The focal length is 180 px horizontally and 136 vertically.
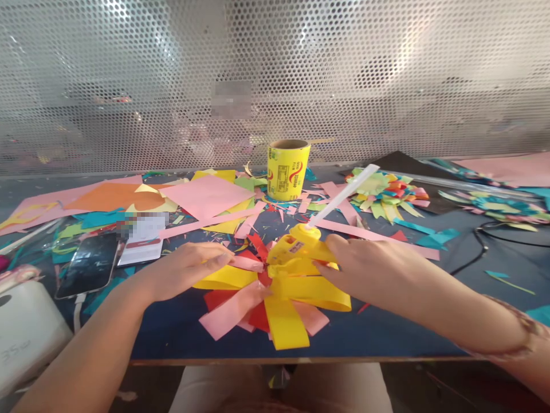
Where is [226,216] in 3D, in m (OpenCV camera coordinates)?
(-0.110, 0.031, 0.393)

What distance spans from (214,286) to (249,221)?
19.2 cm

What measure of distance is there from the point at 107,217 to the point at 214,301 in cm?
37.0

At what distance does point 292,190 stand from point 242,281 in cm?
28.3

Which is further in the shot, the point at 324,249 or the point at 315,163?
the point at 315,163

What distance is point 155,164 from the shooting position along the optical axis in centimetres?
59.4

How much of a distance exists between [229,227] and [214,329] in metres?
0.223

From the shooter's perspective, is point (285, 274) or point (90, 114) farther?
point (90, 114)

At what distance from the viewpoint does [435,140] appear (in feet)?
2.325

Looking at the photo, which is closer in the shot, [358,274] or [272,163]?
[358,274]

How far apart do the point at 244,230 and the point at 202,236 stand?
8.8cm

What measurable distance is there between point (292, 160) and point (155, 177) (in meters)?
0.470

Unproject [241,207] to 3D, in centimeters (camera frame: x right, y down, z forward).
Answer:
(-8.1, 0.2, 42.5)

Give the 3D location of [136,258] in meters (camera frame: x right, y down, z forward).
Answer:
(-0.241, 0.121, 0.277)

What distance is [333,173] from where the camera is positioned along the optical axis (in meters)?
0.609

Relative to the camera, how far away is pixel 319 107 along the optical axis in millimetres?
702

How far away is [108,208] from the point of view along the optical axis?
1.270ft

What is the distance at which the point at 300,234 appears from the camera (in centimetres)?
20.6

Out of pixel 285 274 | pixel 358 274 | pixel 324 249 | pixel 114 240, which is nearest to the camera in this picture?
pixel 358 274

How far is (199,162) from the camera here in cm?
62.2

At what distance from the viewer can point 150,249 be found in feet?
0.971

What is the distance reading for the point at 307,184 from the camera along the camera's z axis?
54.4 cm

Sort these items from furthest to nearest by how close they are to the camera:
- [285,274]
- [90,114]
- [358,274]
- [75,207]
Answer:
[90,114], [75,207], [285,274], [358,274]
